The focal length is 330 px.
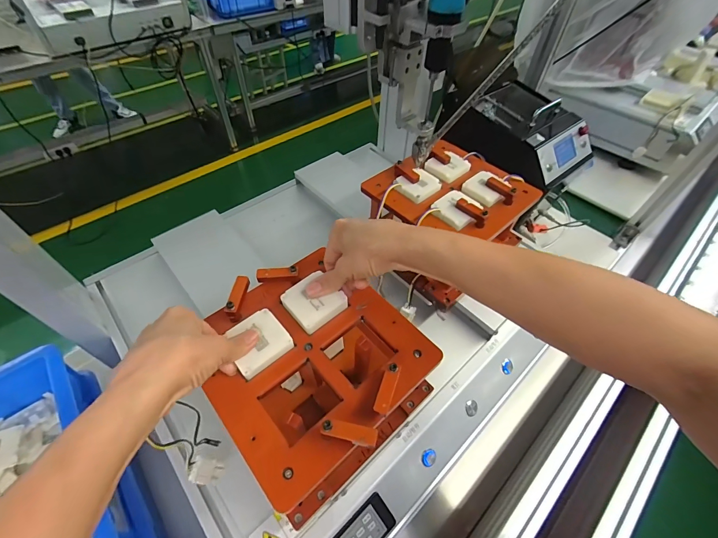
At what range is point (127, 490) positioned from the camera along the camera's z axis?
0.409 metres

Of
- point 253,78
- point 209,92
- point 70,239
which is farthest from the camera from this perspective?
point 253,78

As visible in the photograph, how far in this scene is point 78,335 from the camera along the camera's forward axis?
439 millimetres

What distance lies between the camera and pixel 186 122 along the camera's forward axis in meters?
1.929

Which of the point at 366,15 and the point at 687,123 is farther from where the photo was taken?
the point at 687,123

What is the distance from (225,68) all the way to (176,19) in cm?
47.3

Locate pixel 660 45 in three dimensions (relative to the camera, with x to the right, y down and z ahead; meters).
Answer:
(0.732, -0.541, 0.800)

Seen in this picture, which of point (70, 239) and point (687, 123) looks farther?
point (70, 239)

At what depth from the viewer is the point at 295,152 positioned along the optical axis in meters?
2.311

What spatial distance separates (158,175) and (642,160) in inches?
91.26

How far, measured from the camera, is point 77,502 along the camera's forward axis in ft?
0.509

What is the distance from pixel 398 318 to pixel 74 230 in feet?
6.856

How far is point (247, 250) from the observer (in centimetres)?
55.8

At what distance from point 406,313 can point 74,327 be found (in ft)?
1.473

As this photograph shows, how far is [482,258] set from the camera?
0.819 feet

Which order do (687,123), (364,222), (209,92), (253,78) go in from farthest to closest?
(253,78), (209,92), (687,123), (364,222)

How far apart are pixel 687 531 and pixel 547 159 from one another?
0.541 meters

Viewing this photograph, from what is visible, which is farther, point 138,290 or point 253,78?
point 253,78

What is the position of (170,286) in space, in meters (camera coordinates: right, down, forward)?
(-0.291, 0.026, 0.509)

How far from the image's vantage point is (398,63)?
1.257ft

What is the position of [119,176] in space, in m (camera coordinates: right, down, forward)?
(-1.458, -0.561, 2.010)

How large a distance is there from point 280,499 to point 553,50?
899 mm

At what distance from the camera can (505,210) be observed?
445mm
